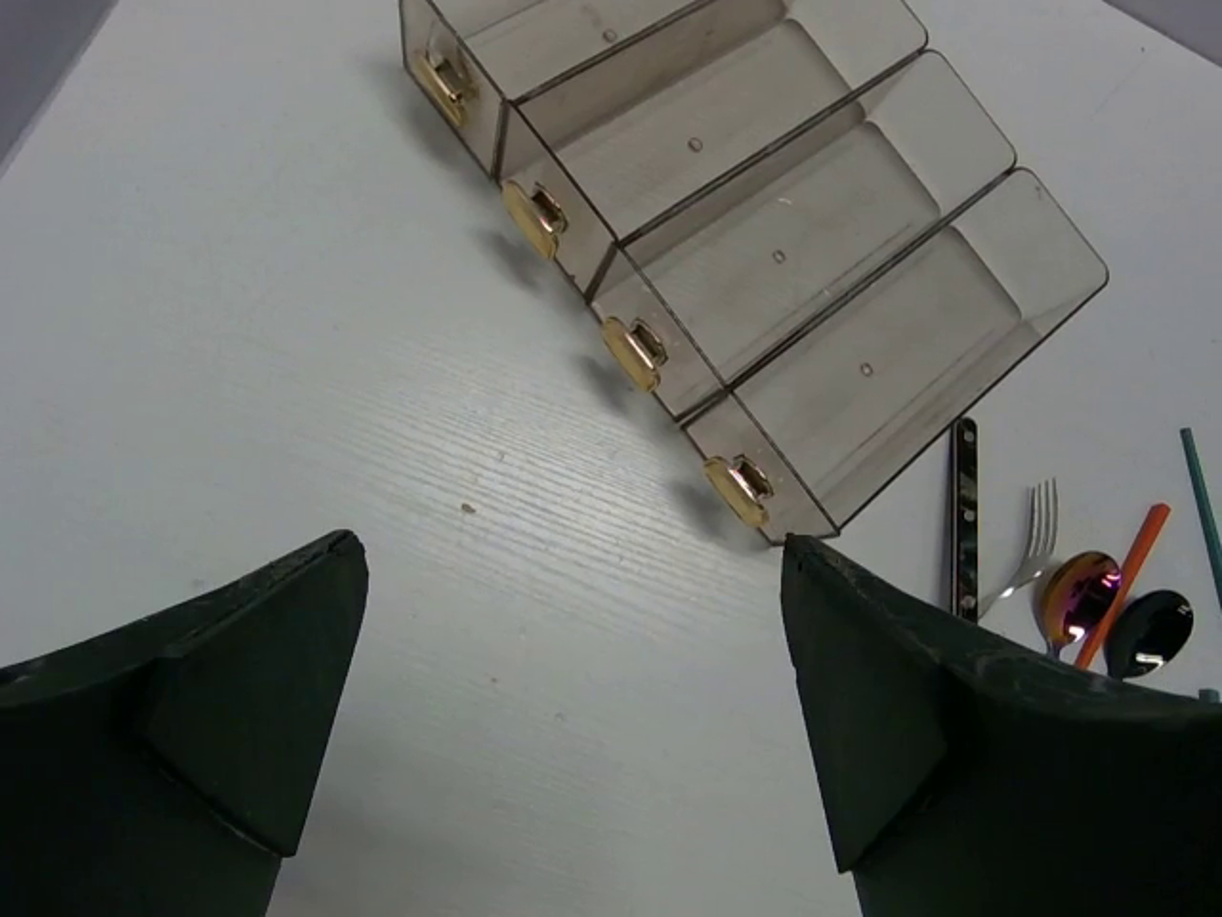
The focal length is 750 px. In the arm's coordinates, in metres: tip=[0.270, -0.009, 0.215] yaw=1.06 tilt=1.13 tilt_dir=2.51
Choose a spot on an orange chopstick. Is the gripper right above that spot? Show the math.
Orange chopstick: at (1159, 511)
Going straight down, the gripper lands at: (472, 603)
Offset right in the picture ≈ 0.395 m
Offset up in the picture ≈ 0.060 m
Picture right, in the arm's axes = (cos(yaw), sin(yaw)) = (cos(1.06), sin(1.06)) = (0.489, 0.872)
Picture up, in the arm's axes = (-sin(yaw), cos(yaw)) = (-0.872, 0.489)
Move = offset right · picture right + offset up · picture up = 0.395 · (0.489, 0.872) + 0.060 · (-0.872, 0.489) = (0.141, 0.374) m
Target = tip + move = (0.270, -0.009) + (0.141, 0.374) = (0.411, 0.365) m
Distance to move = √(0.141² + 0.374²) = 0.400 m
Lined up (within 0.02 m)? 0.400 ≥ 0.02, so no
